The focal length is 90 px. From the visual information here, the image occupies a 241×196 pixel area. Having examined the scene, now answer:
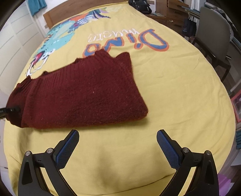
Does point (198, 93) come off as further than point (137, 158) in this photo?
Yes

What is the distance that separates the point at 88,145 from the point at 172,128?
187mm

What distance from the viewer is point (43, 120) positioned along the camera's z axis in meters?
0.19

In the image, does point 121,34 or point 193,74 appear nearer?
point 193,74

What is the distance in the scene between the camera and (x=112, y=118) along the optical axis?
182 millimetres

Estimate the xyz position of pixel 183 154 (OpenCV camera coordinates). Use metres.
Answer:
(0.057, 0.045, 0.058)

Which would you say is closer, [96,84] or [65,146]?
[65,146]

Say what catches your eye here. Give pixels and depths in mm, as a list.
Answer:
- folded dark-red fuzzy knit sweater (84, 92): 210 mm
- yellow dinosaur-print bedspread (173, 84): 218 mm

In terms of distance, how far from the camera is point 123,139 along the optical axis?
7.16 inches

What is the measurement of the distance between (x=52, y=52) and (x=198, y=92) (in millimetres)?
778

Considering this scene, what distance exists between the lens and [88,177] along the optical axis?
0.503 feet

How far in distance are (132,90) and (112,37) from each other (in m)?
0.34

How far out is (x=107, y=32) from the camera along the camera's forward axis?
16.20 inches

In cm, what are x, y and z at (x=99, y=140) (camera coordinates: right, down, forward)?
(-4.2, 8.0, 18.7)

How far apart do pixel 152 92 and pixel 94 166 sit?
21.6cm

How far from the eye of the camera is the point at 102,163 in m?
0.17

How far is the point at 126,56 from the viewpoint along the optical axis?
0.24m

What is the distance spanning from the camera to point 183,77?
223 millimetres
